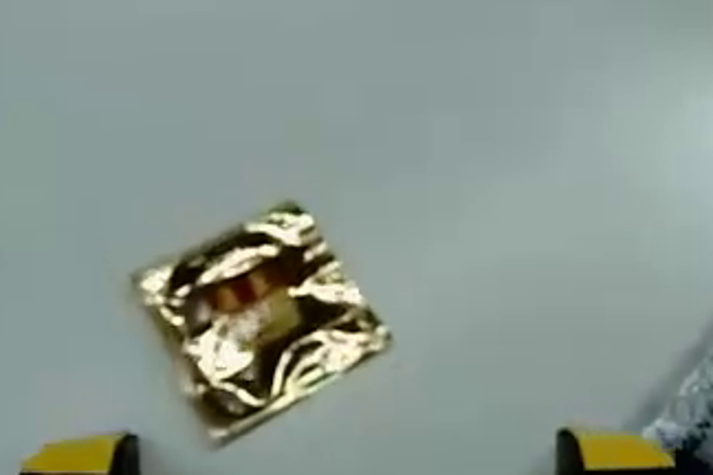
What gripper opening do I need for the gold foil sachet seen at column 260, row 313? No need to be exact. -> Somewhere near 6 cm.
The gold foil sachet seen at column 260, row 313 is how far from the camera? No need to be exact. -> That's 14 cm.
